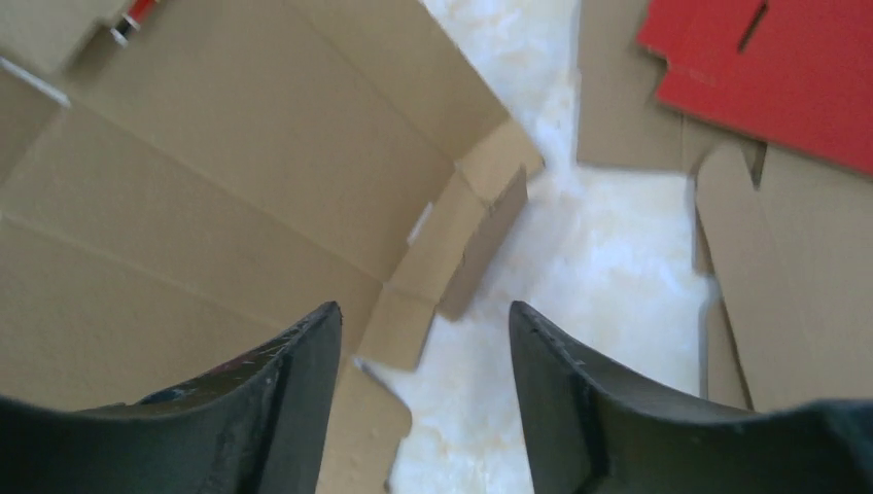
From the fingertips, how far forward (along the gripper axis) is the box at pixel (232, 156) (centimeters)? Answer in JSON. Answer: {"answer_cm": 8}
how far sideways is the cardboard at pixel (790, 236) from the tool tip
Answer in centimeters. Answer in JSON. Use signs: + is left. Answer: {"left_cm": -18}
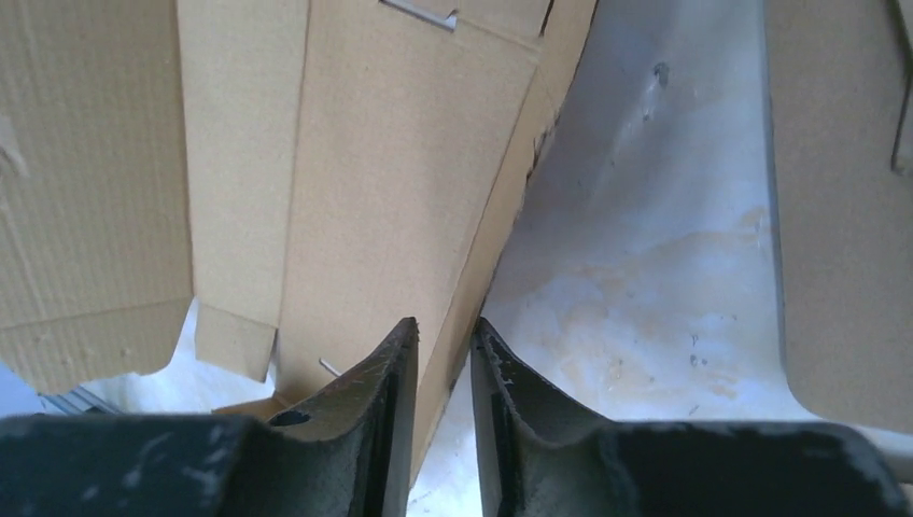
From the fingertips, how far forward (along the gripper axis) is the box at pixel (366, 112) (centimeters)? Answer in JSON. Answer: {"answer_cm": 7}
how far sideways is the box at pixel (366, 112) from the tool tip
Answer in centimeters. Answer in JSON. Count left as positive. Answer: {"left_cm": 3}
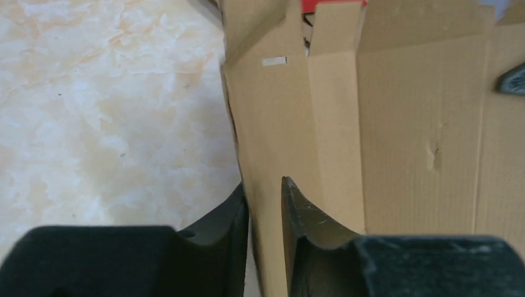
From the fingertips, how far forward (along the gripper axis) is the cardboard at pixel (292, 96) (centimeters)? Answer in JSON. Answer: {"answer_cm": 9}
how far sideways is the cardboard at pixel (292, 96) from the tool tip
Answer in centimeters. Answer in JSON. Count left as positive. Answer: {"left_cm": -2}
